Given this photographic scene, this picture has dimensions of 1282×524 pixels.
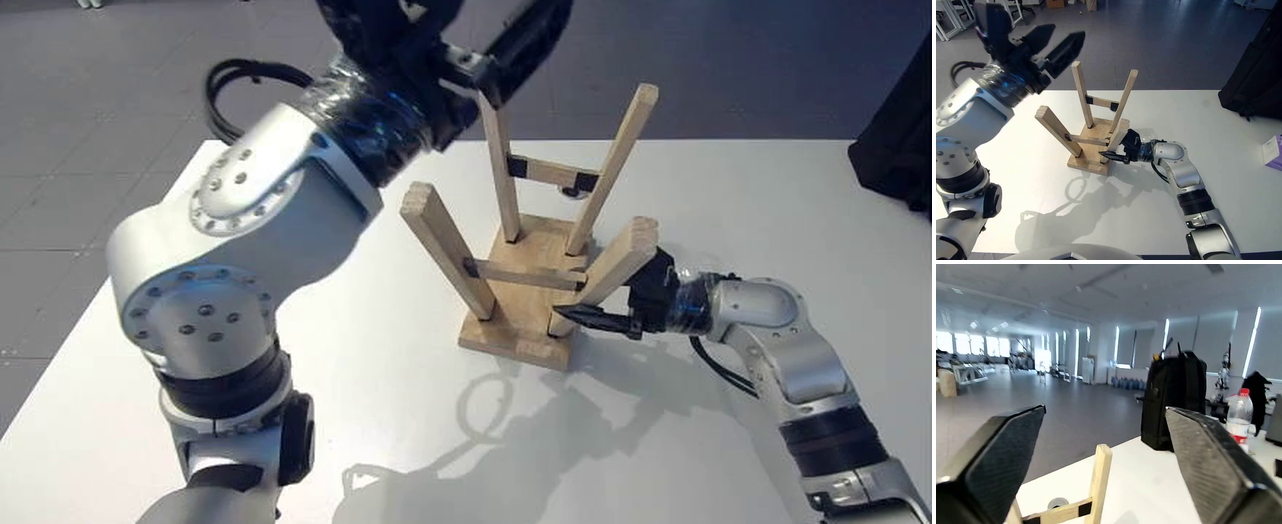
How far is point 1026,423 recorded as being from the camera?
0.079 m

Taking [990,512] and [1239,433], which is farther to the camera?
[1239,433]

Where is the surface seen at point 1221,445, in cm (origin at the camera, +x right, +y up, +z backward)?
(3.9, -1.5, -5.6)

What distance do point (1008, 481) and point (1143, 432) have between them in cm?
79.5

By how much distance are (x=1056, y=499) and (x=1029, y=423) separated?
1.522 ft

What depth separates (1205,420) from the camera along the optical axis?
0.219 ft

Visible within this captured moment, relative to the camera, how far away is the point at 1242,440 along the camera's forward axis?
0.710 m

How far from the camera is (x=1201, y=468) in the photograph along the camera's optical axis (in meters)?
0.062

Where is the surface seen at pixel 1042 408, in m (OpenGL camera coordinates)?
(-0.039, -0.004, -0.097)

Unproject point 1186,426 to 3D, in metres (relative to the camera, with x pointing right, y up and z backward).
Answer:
(0.035, -0.011, -0.074)

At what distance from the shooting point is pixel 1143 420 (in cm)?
81.7

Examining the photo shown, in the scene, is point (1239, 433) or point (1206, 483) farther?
point (1239, 433)

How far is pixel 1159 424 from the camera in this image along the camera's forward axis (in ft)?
2.429

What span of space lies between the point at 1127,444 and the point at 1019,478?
2.452ft

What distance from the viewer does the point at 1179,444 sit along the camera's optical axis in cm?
8.0

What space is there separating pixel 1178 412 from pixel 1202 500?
0.039m

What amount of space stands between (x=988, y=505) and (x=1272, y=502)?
0.270ft

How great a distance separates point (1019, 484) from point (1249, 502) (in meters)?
0.083

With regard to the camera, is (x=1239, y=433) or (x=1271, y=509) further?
(x=1239, y=433)

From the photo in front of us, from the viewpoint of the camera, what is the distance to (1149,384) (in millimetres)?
769

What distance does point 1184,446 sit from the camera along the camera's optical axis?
0.075 metres
